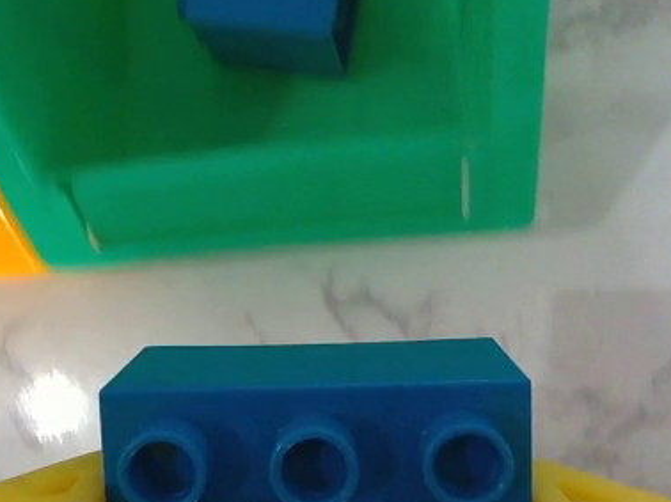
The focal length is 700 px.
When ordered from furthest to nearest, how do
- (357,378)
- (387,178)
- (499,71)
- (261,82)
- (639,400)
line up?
(261,82)
(639,400)
(387,178)
(499,71)
(357,378)

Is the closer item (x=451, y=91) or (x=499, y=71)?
(x=499, y=71)

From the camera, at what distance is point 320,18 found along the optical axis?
0.549 ft

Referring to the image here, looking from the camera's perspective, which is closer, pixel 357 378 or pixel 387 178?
pixel 357 378

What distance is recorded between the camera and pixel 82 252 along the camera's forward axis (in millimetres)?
169

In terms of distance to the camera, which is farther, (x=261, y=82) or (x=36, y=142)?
(x=261, y=82)

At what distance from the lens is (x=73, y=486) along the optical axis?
7.9cm

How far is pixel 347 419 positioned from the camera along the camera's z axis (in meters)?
0.08

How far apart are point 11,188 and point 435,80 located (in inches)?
4.48

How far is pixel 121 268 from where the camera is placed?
20.6 cm

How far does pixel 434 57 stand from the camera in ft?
0.64

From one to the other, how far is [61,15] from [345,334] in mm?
111

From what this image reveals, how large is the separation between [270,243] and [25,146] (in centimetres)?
5.9

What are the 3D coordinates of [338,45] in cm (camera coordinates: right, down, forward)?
(0.1, -5.3, 17.9)

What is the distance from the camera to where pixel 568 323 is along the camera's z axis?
0.18m

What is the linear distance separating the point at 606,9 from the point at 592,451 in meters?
0.12

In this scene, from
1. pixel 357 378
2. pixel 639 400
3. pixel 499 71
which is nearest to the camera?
pixel 357 378

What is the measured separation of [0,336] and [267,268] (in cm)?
8.6

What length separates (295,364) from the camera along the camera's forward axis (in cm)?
8.6

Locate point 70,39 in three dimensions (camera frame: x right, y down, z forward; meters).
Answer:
(-0.068, -0.054, 0.174)

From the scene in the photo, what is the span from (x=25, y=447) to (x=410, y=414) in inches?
6.58

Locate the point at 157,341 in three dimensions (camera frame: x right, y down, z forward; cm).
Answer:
(-5.2, 2.6, 20.2)

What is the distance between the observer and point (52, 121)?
16.2 cm
